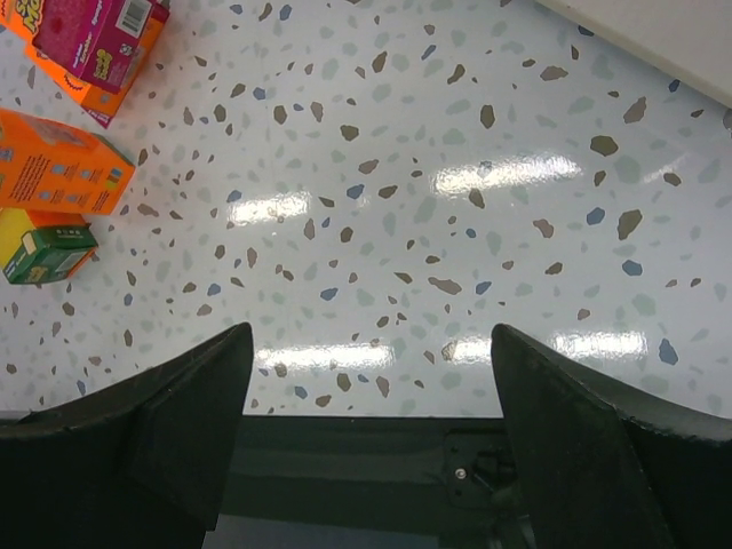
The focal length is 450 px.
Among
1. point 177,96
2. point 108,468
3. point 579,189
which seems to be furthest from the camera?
point 177,96

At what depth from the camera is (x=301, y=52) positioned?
0.439 m

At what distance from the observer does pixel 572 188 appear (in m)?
0.375

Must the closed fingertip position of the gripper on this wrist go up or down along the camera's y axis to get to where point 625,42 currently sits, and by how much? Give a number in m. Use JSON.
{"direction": "up", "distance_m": 0.182}

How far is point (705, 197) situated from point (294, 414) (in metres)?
0.416

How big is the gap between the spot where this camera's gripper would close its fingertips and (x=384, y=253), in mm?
282

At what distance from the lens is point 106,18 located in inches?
15.94

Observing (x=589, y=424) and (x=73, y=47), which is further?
(x=73, y=47)

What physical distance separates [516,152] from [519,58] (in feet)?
0.259

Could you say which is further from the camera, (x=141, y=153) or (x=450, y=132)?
(x=141, y=153)

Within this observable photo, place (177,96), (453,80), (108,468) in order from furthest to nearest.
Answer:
(177,96) → (453,80) → (108,468)

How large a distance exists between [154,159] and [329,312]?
0.267m

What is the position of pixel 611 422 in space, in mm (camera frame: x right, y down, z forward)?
(39, 23, 74)

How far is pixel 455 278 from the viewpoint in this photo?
1.342 feet

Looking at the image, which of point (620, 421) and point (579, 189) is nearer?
point (620, 421)

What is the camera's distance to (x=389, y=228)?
0.425 meters

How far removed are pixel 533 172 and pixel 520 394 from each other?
30.7cm

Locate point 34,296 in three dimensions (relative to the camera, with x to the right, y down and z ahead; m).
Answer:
(-0.437, 0.020, 0.570)

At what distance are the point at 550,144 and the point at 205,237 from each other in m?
0.356

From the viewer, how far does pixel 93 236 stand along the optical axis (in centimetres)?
53.1

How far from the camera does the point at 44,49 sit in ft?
1.408

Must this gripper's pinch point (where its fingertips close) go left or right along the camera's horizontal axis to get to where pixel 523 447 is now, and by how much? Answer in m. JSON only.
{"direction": "right", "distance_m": 0.040}

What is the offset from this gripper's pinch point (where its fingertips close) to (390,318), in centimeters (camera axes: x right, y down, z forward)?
(1.6, 1.7, 28.1)

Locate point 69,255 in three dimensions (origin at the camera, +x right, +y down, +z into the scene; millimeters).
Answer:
(-347, -29, 504)

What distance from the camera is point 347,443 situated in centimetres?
44.9

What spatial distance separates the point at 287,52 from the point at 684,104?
354mm

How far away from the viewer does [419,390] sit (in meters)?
0.426
